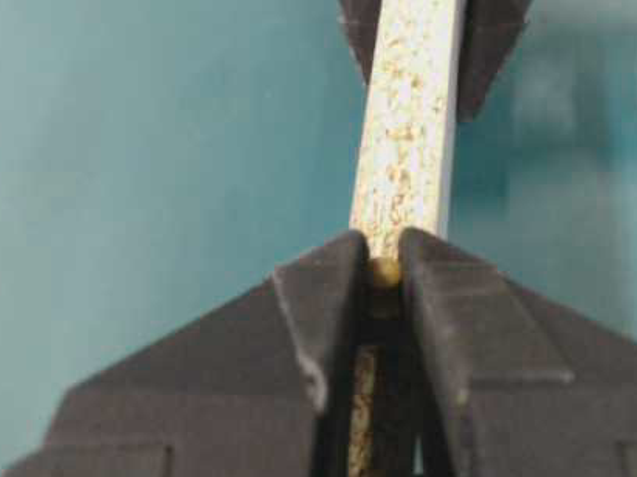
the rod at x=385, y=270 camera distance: 15 cm
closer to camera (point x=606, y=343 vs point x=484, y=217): Point x=606, y=343
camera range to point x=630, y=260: 18 cm
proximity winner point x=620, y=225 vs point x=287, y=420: Point x=287, y=420
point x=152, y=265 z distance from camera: 19 cm
